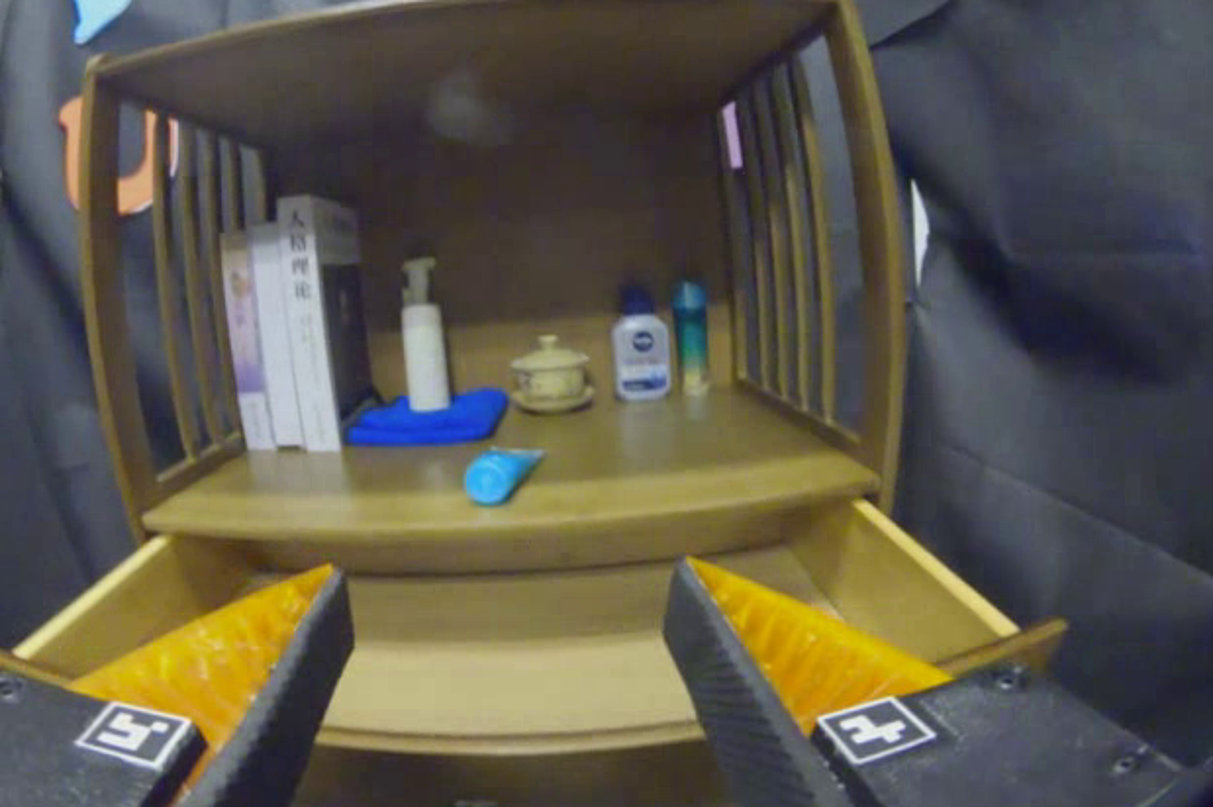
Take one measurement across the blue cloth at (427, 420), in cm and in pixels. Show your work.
True size ≈ 15.0 cm
Endpoints: (350, 430), (504, 411)
Apparent size = √((504 - 350)² + (430 - 411)²) = 155 px
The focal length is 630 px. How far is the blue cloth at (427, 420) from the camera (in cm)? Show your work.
Depth = focal length × true size / apparent size = 630 × 15.0 / 155 = 61.0 cm
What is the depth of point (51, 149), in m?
0.96
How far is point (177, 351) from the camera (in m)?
0.47
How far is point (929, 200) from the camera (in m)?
0.84
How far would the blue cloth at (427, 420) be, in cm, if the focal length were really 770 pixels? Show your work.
Depth = focal length × true size / apparent size = 770 × 15.0 / 155 = 74.5 cm
